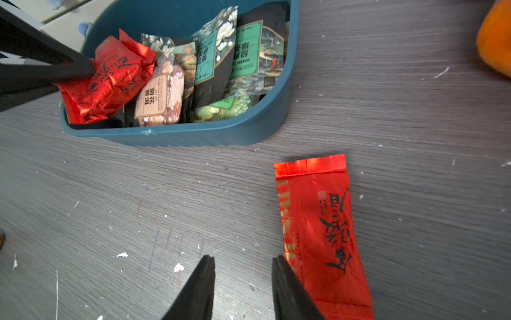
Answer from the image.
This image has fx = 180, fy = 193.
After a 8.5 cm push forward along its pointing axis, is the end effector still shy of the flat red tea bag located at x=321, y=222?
nope

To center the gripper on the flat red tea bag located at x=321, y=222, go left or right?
Confirmed: right.

